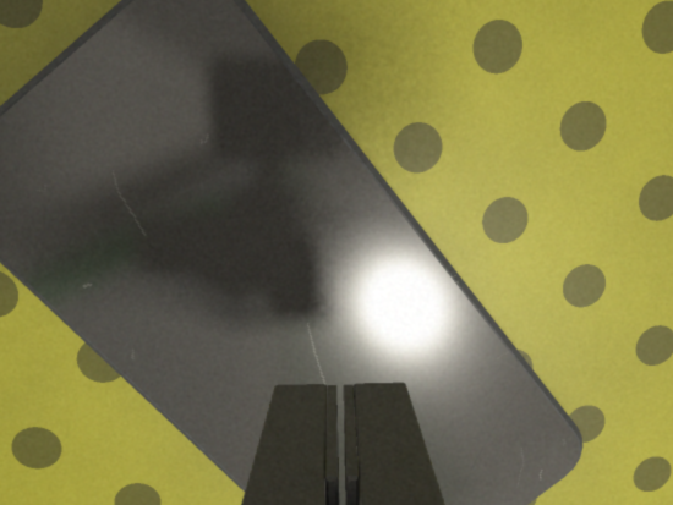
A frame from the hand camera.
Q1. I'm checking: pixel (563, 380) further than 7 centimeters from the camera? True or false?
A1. True.

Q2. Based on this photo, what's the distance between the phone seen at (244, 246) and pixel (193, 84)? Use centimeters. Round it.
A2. 4 centimeters.

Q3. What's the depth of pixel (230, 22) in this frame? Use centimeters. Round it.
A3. 10 centimeters.

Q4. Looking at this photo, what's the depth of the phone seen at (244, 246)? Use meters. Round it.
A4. 0.12 meters.

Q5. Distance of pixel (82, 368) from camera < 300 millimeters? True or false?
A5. True.

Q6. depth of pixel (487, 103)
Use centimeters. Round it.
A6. 12 centimeters.

